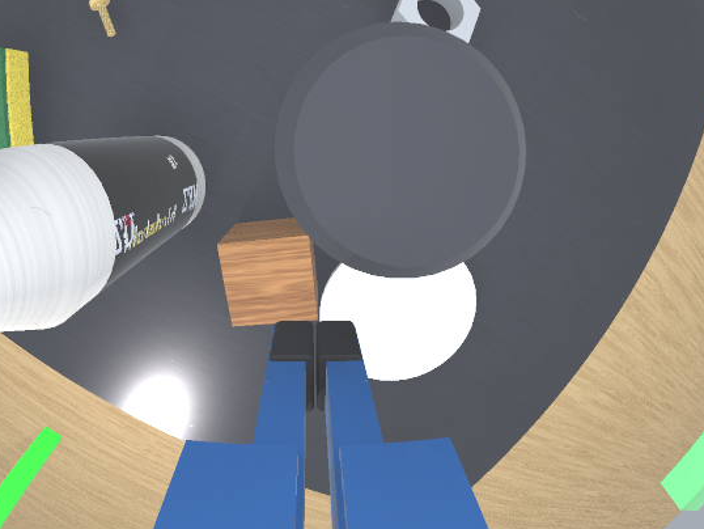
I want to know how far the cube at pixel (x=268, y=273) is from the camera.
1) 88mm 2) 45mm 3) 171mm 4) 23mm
3
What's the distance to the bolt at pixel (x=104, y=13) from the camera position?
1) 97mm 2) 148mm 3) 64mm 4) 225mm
2
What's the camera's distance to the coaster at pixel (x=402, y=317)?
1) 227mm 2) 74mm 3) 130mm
1
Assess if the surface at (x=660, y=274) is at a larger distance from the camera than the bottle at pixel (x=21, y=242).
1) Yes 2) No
1
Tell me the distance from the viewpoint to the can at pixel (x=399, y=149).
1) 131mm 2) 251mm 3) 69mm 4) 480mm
3
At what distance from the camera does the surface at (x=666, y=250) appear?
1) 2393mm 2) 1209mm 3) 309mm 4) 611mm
2
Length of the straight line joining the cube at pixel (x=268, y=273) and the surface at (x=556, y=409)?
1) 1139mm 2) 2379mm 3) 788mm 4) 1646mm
4
